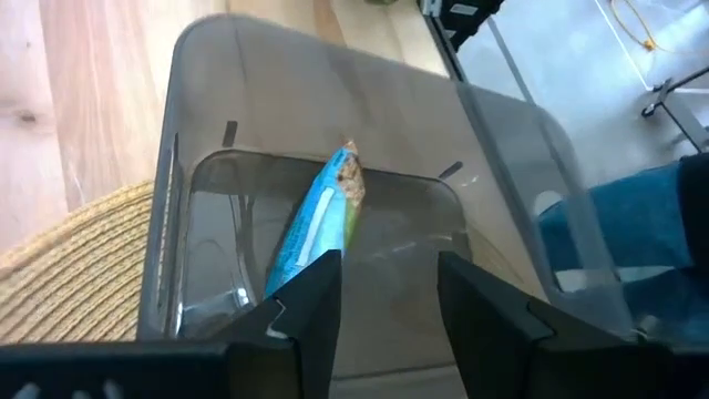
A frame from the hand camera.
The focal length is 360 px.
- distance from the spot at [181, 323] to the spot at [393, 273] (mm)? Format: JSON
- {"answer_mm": 113}
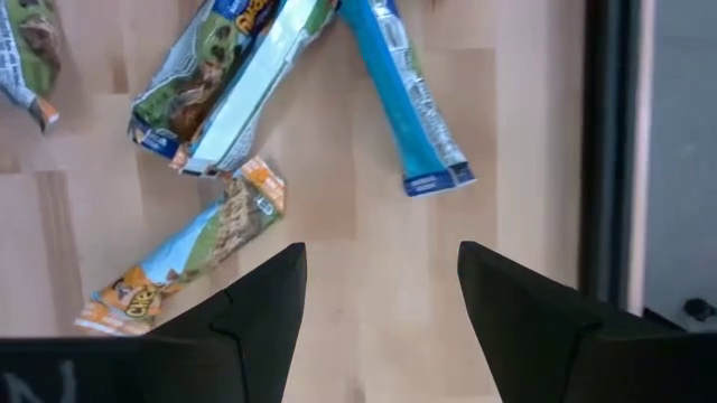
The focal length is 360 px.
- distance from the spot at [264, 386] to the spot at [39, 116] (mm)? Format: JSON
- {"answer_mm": 211}
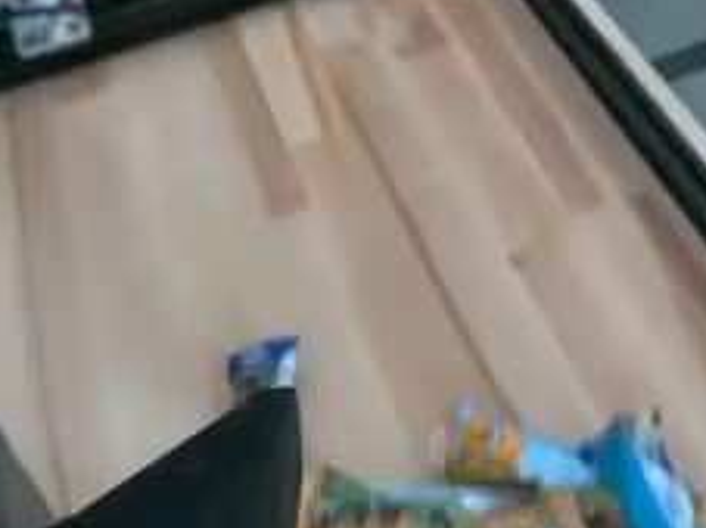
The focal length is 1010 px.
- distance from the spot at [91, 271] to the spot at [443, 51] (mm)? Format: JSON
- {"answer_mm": 260}
